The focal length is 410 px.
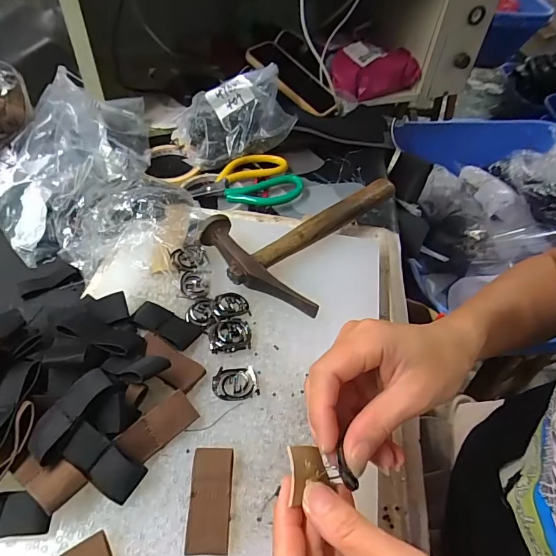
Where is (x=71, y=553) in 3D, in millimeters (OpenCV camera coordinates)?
(-118, 158, 234)

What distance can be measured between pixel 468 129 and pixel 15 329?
913 millimetres

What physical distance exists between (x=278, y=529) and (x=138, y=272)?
0.868 ft

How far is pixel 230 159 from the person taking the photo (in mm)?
571

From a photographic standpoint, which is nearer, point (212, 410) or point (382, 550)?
point (382, 550)

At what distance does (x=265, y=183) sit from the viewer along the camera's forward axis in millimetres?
544

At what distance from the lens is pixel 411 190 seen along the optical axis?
599 millimetres

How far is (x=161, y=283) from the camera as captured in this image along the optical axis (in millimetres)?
382

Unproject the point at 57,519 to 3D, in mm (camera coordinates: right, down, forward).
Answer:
(-136, 149, 252)

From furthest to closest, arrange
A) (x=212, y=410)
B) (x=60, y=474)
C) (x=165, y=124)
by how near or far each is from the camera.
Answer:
(x=165, y=124)
(x=212, y=410)
(x=60, y=474)

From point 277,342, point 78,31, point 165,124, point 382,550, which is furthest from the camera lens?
point 165,124

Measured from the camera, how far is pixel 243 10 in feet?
2.124

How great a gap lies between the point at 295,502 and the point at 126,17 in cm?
72.8

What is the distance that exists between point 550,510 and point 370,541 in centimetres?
13.6

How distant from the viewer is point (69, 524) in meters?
0.251

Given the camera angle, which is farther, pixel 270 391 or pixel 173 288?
pixel 173 288

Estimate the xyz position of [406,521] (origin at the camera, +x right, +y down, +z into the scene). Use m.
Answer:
(0.088, 0.167, 0.280)

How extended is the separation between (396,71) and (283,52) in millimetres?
198

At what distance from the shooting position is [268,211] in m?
0.527

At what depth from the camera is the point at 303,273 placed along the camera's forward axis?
0.408m

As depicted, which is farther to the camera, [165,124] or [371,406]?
[165,124]

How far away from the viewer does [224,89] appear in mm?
549

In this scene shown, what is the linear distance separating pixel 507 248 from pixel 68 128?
748 mm
